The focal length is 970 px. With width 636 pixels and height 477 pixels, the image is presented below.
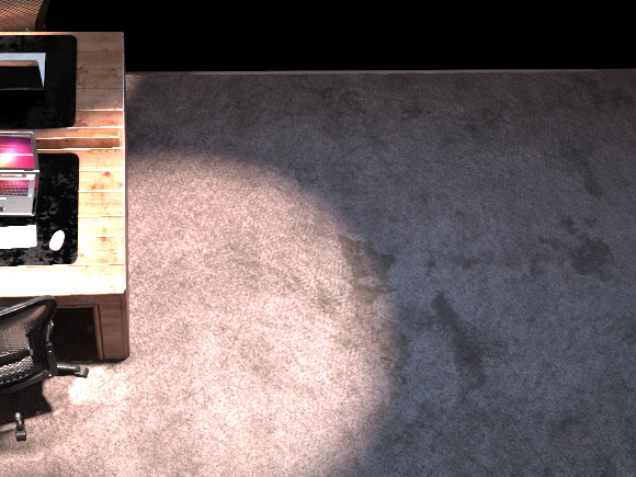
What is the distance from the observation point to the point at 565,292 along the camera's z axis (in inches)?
230

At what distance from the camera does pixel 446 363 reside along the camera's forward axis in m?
5.49

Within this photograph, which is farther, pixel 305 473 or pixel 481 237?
pixel 481 237

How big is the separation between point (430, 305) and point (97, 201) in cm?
202

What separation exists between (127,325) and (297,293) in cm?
109

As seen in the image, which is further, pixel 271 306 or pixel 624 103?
pixel 624 103

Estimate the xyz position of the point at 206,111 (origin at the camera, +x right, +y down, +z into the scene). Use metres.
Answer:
(-0.72, -0.82, 6.25)

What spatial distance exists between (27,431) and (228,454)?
104cm

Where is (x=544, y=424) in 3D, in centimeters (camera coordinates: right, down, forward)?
(121, 100, 536)

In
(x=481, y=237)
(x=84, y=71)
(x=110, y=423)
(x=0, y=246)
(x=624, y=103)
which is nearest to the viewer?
(x=0, y=246)

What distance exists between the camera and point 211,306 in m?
5.48

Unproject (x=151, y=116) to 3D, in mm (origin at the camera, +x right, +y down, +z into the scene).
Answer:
(-1067, -782, 6169)

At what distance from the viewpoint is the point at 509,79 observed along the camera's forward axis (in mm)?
6747

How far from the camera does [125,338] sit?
16.5ft

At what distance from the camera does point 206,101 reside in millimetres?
6297

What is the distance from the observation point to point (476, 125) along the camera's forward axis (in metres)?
6.48

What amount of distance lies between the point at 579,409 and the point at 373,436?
116 cm

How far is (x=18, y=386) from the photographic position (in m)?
4.61

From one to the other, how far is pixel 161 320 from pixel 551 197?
2578mm

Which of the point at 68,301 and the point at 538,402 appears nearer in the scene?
the point at 68,301

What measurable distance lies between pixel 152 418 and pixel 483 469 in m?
1.74

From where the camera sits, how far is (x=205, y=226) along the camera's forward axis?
5.76 meters

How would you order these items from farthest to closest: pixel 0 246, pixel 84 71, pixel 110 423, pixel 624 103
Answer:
pixel 624 103 > pixel 84 71 > pixel 110 423 > pixel 0 246
